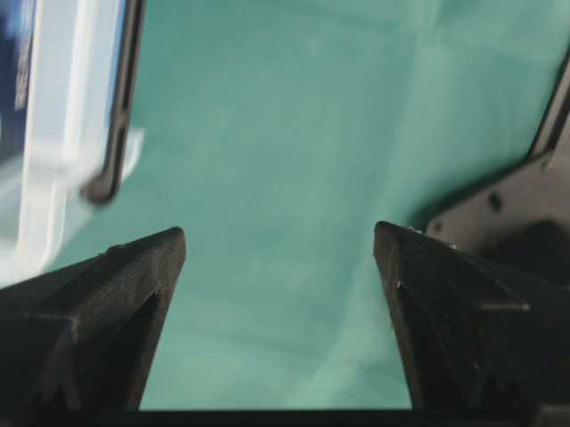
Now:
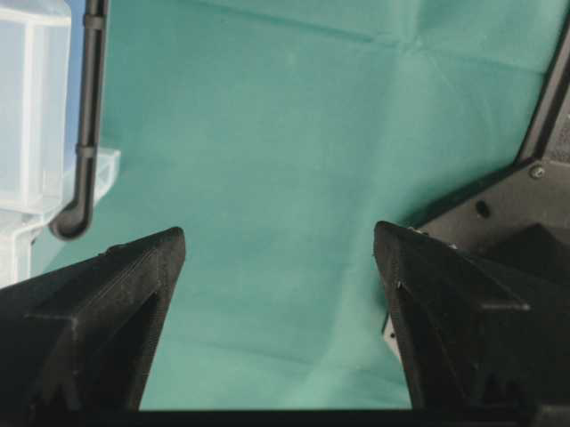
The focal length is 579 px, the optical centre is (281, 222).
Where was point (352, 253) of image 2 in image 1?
[364, 245]
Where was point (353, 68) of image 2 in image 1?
[372, 58]
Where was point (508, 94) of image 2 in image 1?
[523, 89]
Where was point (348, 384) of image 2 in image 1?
[355, 380]
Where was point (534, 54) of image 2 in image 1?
[549, 50]
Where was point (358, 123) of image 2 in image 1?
[375, 113]
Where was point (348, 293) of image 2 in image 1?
[359, 286]
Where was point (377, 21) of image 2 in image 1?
[397, 12]
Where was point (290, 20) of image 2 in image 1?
[313, 9]
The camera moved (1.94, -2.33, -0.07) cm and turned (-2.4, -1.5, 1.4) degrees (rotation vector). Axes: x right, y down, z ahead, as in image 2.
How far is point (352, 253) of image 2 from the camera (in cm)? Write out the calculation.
Same point in image 1: (364, 245)
Lens distortion: small
Corrected for the turn = (364, 245) rotated by (2.4, 1.5, -1.4) degrees = (380, 219)
Disparity in y = 219 − 253 = -34 px
Pixels from centre = 219 − 222 = -3 px
Depth = (focal length × move down − pixels from centre × move ahead) / disparity = (579 × (-2.33) − (-3) × (-0.07)) / (-34) = (-1349.07 − 0.21) / (-34) = -1349.28 / (-34) = 39.7 cm
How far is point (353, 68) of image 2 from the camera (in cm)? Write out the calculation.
Same point in image 1: (372, 58)
Lens distortion: small
Corrected for the turn = (372, 58) rotated by (2.4, 1.5, -1.4) degrees = (384, 28)
Disparity in y = 28 − 68 = -40 px
Pixels from centre = 28 − 222 = -194 px
Depth = (focal length × move down − pixels from centre × move ahead) / disparity = (579 × (-2.33) − (-194) × (-0.07)) / (-40) = (-1349.07 − 13.58) / (-40) = -1362.65 / (-40) = 34.1 cm
